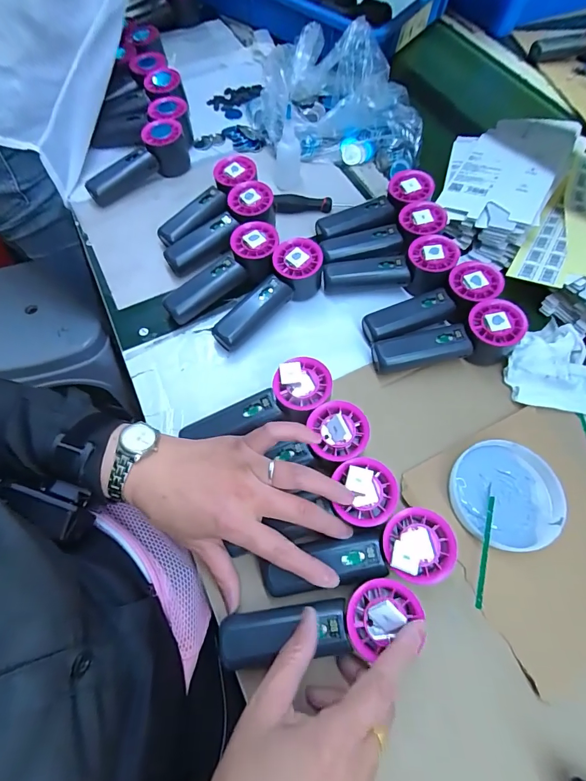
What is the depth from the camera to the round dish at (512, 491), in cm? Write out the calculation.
Opposite edges: (449, 496), (565, 496)
Real size across the line of sight ≈ 11.2 cm
Size in the image = 565 − 449 = 116 px
Focal length ≈ 390 px
Depth = focal length × real size / size in the image = 390 × 11.2 / 116 = 37.7 cm
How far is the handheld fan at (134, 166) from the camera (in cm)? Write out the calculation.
Opposite edges: (85, 183), (187, 140)
Real size across the line of sight ≈ 15.9 cm
Size in the image = √((187 − 85)² + (183 − 140)²) = 111 px
Depth = focal length × real size / size in the image = 390 × 15.9 / 111 = 55.9 cm
